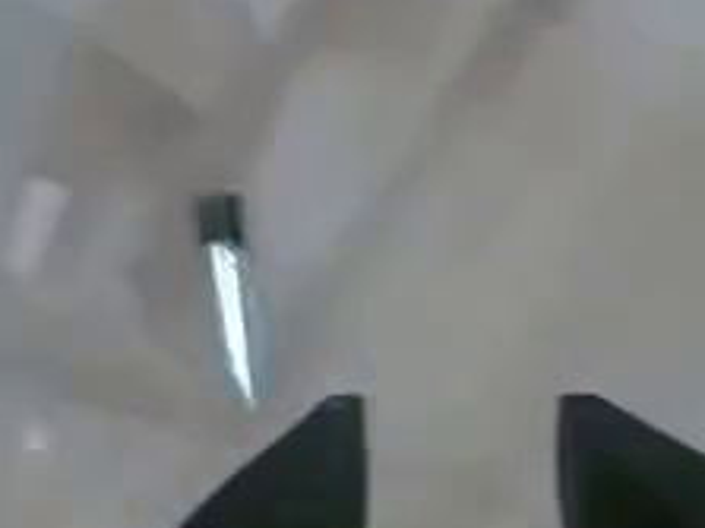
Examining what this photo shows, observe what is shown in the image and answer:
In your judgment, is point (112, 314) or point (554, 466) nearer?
point (112, 314)

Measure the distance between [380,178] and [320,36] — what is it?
0.128ft

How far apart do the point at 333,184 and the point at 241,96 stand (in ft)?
0.11

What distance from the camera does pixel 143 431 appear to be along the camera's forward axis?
0.26 m

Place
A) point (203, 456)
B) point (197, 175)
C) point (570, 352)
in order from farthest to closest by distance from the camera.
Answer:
point (570, 352) → point (203, 456) → point (197, 175)

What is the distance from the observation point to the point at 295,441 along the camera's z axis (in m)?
0.09

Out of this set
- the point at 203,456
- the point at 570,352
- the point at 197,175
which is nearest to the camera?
the point at 197,175

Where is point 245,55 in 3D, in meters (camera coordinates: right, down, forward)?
(-0.025, -0.049, 0.242)

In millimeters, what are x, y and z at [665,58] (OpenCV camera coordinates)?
(85, -56, 274)

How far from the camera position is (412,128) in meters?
0.26

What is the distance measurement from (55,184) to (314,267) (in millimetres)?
67

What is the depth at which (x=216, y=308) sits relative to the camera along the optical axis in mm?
259

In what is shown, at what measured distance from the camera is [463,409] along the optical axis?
0.947 feet

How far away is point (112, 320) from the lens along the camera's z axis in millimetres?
252

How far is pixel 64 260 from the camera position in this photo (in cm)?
24.4

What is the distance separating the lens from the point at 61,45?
0.754 feet

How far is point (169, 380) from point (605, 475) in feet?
0.61

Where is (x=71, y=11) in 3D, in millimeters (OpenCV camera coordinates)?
(-62, -56, 228)

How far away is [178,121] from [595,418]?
0.541 feet

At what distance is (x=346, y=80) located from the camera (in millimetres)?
251

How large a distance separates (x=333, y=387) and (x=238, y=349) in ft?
0.10

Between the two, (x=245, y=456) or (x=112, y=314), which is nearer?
(x=112, y=314)
